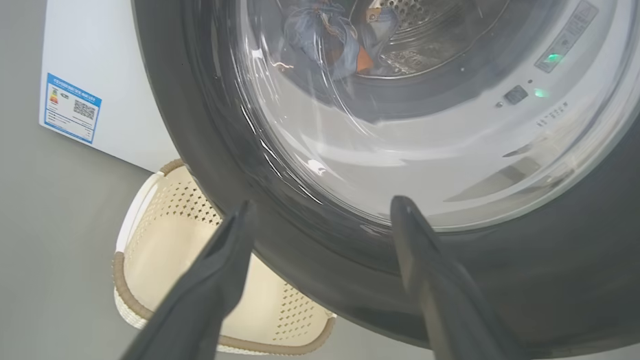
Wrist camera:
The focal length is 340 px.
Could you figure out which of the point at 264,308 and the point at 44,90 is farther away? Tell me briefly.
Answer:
The point at 264,308 is the more distant one.
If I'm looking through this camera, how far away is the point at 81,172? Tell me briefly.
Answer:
The camera is 493 mm from the point at 81,172.
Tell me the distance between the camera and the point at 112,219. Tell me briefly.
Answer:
Around 491 mm.
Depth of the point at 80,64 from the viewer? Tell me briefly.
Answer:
Around 383 mm.
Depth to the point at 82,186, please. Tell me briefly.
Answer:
Depth: 485 mm.
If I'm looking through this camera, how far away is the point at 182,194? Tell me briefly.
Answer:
About 507 mm.
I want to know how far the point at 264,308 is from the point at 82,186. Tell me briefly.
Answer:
Looks like 322 mm.
